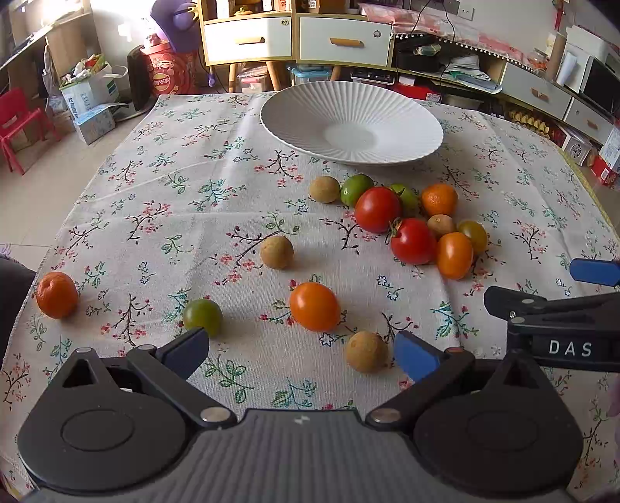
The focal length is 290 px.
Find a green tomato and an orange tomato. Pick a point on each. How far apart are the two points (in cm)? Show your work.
Green tomato: pixel (202, 315), depth ≈ 18.0 cm
Orange tomato: pixel (315, 307), depth ≈ 18.1 cm
Difference in the image plane ≈ 7.4 cm
Depth difference = 18.1 - 18.0 = 0.1 cm
Distance = √(difference in the image plane² + depth difference²) = √(7.4² + 0.1²) = 7.4 cm
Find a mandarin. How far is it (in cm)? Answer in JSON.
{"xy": [57, 294], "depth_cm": 17.9}
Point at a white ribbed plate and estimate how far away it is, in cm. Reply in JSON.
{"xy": [403, 112], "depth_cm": 32.5}
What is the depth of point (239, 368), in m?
0.177
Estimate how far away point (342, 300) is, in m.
0.209
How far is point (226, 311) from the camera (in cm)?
20.5
